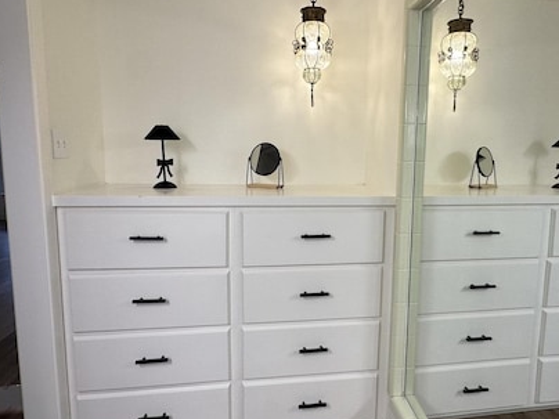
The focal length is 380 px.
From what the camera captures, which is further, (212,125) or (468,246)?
(212,125)

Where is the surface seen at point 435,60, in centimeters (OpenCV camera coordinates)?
(69, -66, 156)

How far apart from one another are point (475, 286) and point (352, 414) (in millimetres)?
889

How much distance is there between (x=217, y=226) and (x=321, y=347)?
76 centimetres

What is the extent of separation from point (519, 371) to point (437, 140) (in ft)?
3.23

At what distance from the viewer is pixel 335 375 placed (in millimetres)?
1835

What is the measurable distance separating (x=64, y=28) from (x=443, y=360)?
88.3 inches

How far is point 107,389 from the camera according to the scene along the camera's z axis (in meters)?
1.78

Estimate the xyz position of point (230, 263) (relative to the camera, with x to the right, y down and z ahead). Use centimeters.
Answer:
(-20, 23, 170)

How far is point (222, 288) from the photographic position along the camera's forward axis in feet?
5.65

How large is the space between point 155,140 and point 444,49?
4.99 ft

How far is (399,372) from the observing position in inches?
70.6

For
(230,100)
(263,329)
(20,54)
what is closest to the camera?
(20,54)

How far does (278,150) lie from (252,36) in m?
0.65

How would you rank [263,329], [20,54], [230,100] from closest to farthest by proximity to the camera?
[20,54] < [263,329] < [230,100]

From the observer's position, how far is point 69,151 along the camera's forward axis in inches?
70.4

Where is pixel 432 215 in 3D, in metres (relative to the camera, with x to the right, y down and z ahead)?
(0.69, 0.02, 1.61)

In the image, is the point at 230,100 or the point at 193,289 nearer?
the point at 193,289

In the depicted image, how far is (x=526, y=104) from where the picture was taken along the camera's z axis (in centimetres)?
131

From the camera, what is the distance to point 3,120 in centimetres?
148

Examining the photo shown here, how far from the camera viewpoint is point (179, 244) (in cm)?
168

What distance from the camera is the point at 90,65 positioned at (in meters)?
2.00

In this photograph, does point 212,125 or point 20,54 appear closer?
point 20,54
